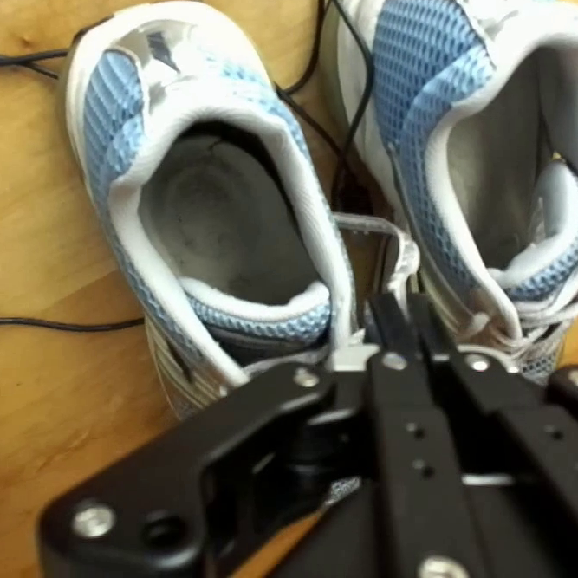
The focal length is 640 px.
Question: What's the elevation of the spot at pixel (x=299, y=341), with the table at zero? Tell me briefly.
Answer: Its height is 12.0 centimeters.

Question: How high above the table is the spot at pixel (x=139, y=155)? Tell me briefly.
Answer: It's 10.8 centimeters up.

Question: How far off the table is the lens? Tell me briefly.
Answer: The camera is at 27.7 centimeters.

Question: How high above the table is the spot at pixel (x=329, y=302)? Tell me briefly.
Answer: It's 11.8 centimeters up.

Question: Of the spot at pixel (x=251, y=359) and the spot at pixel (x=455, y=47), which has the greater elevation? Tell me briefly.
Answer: The spot at pixel (x=251, y=359) is higher.

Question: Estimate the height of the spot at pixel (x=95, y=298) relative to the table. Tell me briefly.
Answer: It's 0.0 centimeters up.

